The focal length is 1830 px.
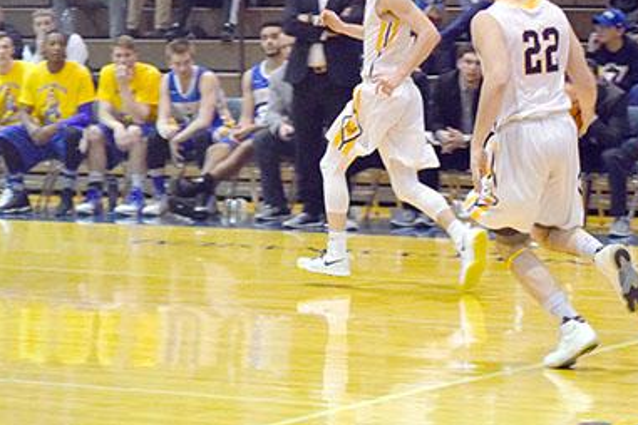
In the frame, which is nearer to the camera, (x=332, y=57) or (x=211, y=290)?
(x=211, y=290)

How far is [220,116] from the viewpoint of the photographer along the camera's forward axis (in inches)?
591

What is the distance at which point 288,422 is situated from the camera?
6.62 meters

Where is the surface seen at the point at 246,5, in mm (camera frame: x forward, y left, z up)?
(18134, 712, 2047)

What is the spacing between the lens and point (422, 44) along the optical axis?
10.3 m

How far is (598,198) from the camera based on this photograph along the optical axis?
1451cm

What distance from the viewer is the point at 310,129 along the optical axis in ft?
45.8

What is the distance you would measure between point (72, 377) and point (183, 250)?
513 cm

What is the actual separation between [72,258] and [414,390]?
5276 millimetres

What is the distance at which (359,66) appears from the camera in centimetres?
1350

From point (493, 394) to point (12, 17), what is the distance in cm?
1351

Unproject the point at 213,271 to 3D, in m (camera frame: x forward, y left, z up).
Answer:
(11.46, 0.66, -0.37)

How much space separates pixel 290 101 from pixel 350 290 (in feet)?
13.5

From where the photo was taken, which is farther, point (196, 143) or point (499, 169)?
point (196, 143)

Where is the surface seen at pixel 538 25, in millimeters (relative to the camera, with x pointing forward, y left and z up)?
(7975, -959, 817)

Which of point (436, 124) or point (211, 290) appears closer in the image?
point (211, 290)

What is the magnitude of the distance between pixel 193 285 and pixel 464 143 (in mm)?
3697

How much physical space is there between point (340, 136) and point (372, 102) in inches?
11.6

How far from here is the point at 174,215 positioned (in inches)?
590

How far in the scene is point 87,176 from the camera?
16.2 meters

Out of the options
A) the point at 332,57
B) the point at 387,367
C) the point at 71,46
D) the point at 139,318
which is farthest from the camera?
the point at 71,46

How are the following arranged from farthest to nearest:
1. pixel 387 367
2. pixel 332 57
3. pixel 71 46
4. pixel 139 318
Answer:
pixel 71 46 > pixel 332 57 > pixel 139 318 > pixel 387 367

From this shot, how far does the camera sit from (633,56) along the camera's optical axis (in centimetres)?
1398
